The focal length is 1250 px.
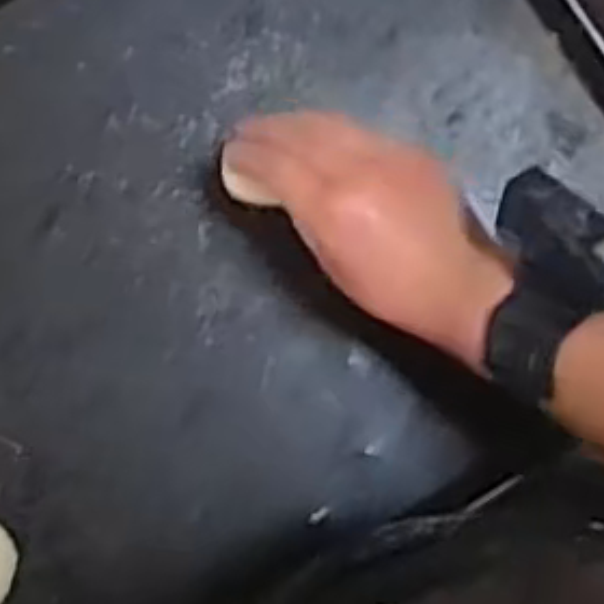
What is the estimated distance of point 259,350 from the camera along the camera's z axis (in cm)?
70.3

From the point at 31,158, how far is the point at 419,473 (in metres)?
0.279

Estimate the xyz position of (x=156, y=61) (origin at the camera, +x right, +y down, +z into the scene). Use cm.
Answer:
(-8.4, -14.0, 71.4)

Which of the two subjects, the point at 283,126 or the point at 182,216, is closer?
the point at 283,126

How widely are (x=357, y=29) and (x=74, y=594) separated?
360mm

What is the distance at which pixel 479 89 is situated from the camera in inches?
28.48

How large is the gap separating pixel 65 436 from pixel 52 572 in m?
0.075

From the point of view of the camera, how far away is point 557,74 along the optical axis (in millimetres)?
718

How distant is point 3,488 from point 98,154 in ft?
0.648

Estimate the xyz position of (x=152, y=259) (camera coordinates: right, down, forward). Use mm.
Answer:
(-86, -24, 710)

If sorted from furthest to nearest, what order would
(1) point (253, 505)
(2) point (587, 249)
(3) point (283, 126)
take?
(1) point (253, 505) → (3) point (283, 126) → (2) point (587, 249)

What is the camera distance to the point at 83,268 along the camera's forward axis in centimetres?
70.9

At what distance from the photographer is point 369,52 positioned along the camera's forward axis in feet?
2.378

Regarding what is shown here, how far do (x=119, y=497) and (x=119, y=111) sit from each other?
22.0cm

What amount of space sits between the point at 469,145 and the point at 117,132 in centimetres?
20.3

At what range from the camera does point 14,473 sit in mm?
703

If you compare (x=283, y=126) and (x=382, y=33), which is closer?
(x=283, y=126)

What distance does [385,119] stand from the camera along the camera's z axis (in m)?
0.724

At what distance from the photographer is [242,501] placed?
692 mm

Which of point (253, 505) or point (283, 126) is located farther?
point (253, 505)

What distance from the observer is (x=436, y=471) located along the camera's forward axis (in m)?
0.663

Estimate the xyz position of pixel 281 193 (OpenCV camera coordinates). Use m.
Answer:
(-0.010, -0.054, 0.618)

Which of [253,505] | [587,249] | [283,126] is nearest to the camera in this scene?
[587,249]
